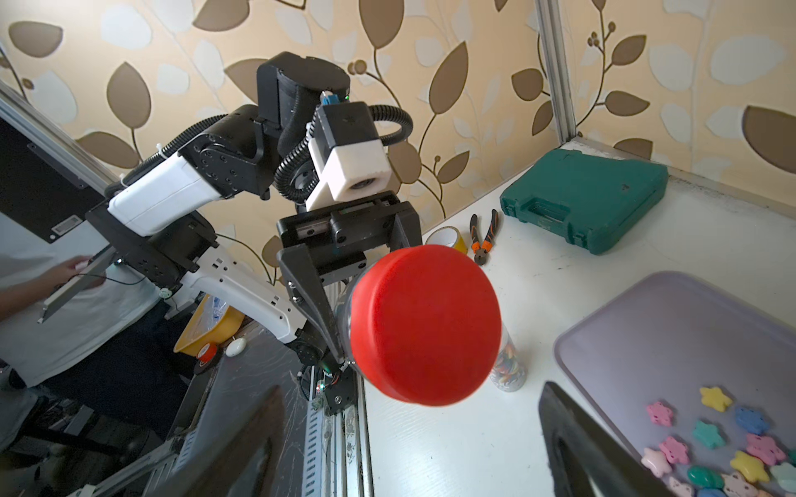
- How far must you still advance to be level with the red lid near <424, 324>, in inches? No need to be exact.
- 1in
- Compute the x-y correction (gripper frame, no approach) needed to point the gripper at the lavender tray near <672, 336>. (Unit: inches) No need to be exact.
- right: 13in, down: 7in
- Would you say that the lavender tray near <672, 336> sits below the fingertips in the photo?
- no
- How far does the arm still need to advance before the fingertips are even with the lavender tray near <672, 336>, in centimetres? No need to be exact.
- 21cm
